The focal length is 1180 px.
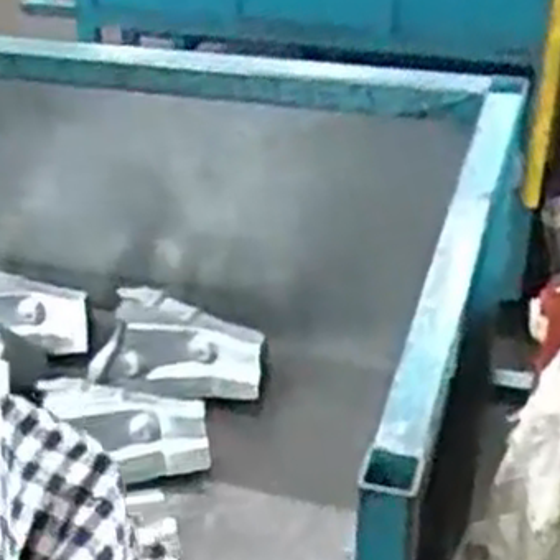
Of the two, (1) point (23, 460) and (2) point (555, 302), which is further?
(2) point (555, 302)

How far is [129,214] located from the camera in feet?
5.10

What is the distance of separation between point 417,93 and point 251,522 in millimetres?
507

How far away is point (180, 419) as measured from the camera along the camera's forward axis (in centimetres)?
134.0

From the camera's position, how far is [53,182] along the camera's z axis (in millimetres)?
1515

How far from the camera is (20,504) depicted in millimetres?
326

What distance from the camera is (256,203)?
4.945 ft

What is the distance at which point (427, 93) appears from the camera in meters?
1.29

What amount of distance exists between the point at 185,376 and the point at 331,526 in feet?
0.85

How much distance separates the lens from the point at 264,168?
4.763 feet

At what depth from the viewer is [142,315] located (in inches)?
56.72

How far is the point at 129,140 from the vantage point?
4.705 feet

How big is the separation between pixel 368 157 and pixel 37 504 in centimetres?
109.8

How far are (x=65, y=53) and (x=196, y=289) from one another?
377mm

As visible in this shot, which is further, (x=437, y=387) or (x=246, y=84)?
(x=246, y=84)

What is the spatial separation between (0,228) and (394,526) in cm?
92.3

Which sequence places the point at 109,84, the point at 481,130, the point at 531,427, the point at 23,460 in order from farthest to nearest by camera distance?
the point at 109,84 > the point at 481,130 > the point at 531,427 > the point at 23,460

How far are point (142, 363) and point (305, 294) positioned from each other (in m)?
0.25

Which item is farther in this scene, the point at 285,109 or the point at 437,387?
the point at 285,109

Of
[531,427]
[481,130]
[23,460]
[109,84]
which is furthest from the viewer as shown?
[109,84]

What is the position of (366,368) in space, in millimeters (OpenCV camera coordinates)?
(111, 115, 1546)

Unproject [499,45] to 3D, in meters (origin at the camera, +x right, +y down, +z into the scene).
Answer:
(0.497, -0.532, 2.793)

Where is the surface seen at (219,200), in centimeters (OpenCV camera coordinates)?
(-7.7, -10.1, 151.5)
